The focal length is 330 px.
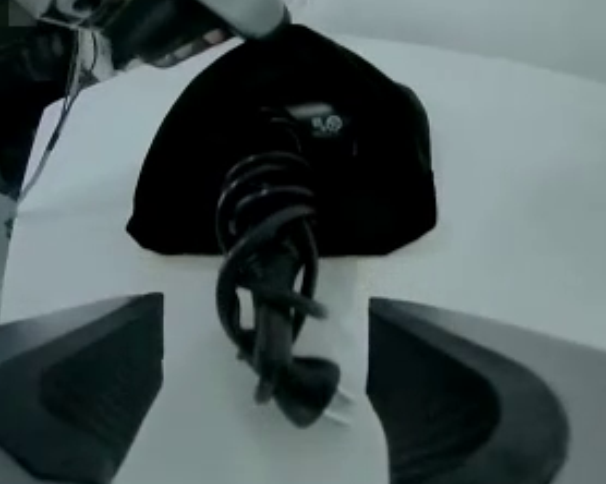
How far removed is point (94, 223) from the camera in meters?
0.270

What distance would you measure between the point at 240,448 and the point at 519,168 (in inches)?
10.07

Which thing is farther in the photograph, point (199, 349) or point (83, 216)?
point (83, 216)

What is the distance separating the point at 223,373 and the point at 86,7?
0.234 meters

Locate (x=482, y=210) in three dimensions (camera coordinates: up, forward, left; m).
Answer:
(0.016, 0.209, -0.119)

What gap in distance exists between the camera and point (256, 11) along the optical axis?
0.410 feet

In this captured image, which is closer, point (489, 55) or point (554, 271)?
point (554, 271)

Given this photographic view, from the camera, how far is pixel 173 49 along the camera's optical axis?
16.9 cm

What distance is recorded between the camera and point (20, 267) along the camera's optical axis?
244 millimetres

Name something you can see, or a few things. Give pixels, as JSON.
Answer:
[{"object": "hair dryer", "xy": [310, 129]}]

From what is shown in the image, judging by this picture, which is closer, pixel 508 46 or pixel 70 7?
pixel 70 7

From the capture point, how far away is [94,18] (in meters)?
0.150

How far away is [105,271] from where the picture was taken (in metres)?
0.233

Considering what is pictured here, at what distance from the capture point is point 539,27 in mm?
373

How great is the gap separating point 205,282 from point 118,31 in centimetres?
17.7

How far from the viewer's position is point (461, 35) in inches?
18.40

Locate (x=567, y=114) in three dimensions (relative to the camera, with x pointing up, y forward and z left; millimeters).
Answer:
(104, 262, -261)

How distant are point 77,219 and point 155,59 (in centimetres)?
18.8
